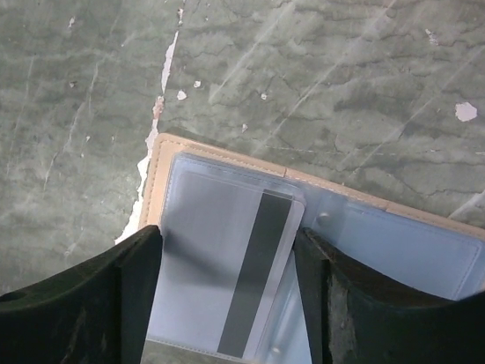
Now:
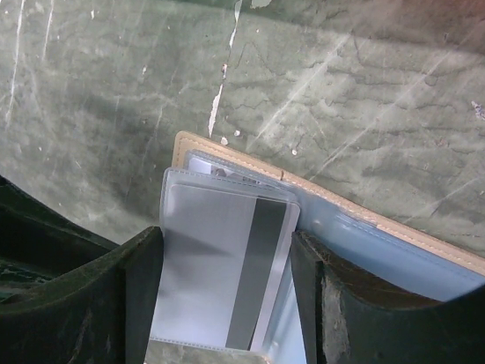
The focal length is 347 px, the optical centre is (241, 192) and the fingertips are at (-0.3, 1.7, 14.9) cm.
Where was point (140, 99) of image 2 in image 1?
[66, 57]
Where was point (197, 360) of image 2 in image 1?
out of view
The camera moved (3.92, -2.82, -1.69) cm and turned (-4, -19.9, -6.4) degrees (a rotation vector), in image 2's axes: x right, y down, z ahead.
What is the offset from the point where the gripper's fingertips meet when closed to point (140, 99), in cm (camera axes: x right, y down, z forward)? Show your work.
Match in image 1: (66, 57)
Lens distortion: small
Without the rotation = (66, 57) rotated by (4, 19.9, 6.4) degrees = (212, 32)
Shift in x = 212 - 140 = 72 px
Pixels from centre = 212 - 241 = -29 px
Depth = (focal length * move right - pixels from centre * move ahead) / shift = (347 * 3.92 - (-29) * (-1.69)) / 72 = (1360.24 - 49.01) / 72 = 1311.23 / 72 = 18.2 cm
Right of the camera = (x - centre x) * depth / focal length = (140 - 241) * 18.2 / 347 = -5.3 cm
Down from the camera = (y - centre y) * depth / focal length = (99 - 192) * 18.2 / 347 = -4.9 cm
Offset = (right, down, depth) - fingertips = (-5.3, -4.9, 18.2) - (-0.3, 1.7, 14.9) = (-5.0, -6.6, 3.3) cm
Between the fingers? no
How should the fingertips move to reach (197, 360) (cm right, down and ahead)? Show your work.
Match in image 1: out of view, so can't triangulate
Depth by eye: about 22.6 cm
Right of the camera: about -2.9 cm
Down from the camera: about 11.1 cm
Offset = (right, down, depth) - fingertips = (-2.9, 11.1, 22.6) - (-0.3, 1.7, 14.9) = (-2.6, 9.4, 7.7) cm
Between the fingers? no
